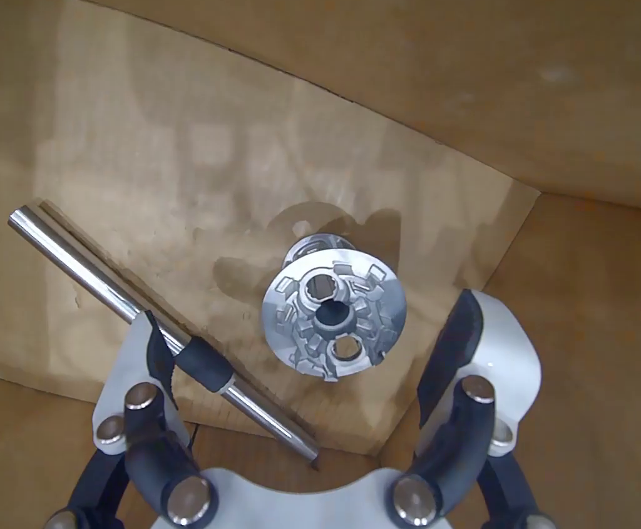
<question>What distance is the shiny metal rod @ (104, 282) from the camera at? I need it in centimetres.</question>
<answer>15.6 cm</answer>
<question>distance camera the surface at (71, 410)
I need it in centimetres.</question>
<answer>18.5 cm</answer>
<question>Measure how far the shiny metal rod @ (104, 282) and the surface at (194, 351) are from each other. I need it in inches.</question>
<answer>2.4 in</answer>
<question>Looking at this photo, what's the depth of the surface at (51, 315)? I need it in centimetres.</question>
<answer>17.1 cm</answer>
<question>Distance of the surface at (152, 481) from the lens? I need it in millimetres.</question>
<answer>61 mm</answer>
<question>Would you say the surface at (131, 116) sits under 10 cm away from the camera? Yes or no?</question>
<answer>no</answer>
